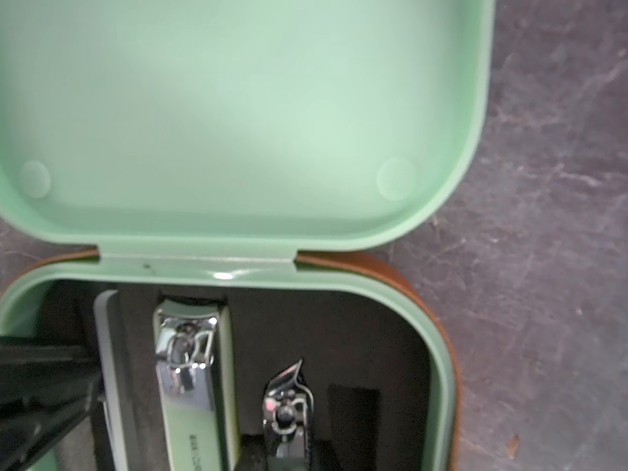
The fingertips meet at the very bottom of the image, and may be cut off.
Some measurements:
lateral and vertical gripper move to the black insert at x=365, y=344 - 18 mm to the right, then 34 mm up
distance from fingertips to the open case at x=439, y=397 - 44 mm
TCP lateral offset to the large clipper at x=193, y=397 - 25 mm to the left
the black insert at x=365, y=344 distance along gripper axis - 7 mm
